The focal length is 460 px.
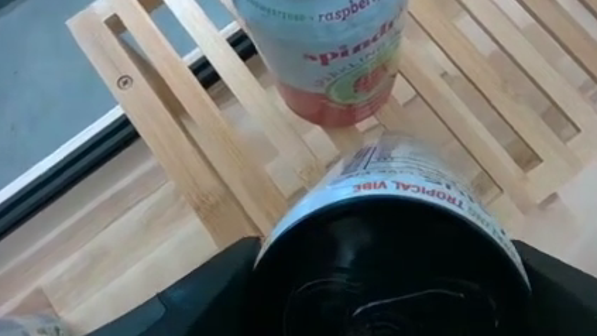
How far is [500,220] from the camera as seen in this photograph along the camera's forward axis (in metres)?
0.23

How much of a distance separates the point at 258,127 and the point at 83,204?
0.26 m

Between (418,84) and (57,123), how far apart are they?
1397 mm

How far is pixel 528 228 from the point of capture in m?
0.38

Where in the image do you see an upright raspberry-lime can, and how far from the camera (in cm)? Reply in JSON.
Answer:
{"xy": [316, 9], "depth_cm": 13.8}

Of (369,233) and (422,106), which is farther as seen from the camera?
(422,106)

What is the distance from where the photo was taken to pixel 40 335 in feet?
1.25

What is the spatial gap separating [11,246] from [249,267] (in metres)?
0.44

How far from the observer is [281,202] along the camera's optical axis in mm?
245

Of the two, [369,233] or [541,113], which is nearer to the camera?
[369,233]

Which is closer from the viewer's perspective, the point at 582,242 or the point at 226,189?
the point at 226,189

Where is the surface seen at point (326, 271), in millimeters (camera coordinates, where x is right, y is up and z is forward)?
(6, -20, 87)

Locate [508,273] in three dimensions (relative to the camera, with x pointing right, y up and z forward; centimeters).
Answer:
(3.9, -2.0, 8.2)

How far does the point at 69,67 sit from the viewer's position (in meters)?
1.45

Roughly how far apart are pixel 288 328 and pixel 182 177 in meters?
0.18

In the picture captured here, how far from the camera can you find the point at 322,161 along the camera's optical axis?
0.24 meters

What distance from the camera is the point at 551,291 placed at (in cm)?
7.6

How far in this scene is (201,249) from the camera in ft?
1.37
